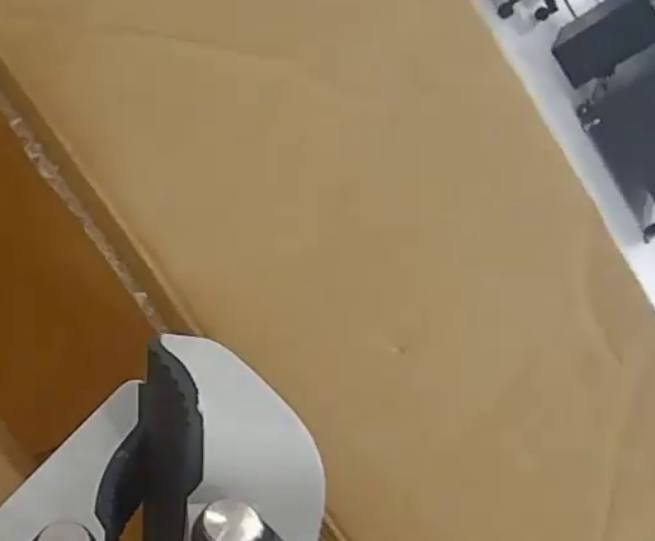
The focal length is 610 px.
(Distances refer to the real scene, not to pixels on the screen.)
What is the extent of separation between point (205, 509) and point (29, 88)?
158mm

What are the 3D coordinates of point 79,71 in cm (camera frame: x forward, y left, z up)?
(18.8, 7.6, 6.2)

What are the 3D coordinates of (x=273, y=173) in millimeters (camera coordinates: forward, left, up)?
(196, 18, 29)

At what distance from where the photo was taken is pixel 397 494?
0.210 metres

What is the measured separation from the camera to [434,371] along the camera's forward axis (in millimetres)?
207

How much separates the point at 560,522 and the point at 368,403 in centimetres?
7.7

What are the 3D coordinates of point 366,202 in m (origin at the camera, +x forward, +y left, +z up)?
(0.199, -0.010, 0.019)

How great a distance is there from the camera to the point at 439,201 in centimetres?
20.1

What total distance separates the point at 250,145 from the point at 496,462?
12.9 centimetres

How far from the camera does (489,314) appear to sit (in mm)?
206

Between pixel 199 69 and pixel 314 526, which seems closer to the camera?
pixel 314 526

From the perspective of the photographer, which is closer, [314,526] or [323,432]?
[314,526]

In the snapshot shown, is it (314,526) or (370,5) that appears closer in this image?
(314,526)

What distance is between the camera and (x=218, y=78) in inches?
7.55

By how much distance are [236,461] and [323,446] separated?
0.376ft

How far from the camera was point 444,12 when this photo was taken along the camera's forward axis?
0.636 ft

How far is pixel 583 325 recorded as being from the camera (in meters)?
0.208

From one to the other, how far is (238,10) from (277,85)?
0.024 metres

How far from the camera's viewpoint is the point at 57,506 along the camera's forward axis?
0.274 ft

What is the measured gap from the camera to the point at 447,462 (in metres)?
0.210
